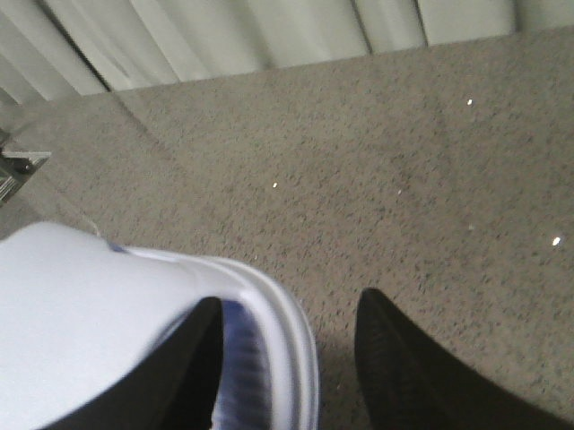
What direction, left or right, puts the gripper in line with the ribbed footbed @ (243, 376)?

Left

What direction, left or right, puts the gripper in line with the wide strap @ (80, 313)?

Left

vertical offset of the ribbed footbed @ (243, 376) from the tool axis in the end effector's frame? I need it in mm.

Down 22 millimeters

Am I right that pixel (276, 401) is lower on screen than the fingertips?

Yes

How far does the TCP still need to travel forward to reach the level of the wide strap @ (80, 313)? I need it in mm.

28 millimeters

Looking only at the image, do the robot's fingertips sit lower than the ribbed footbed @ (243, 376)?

No

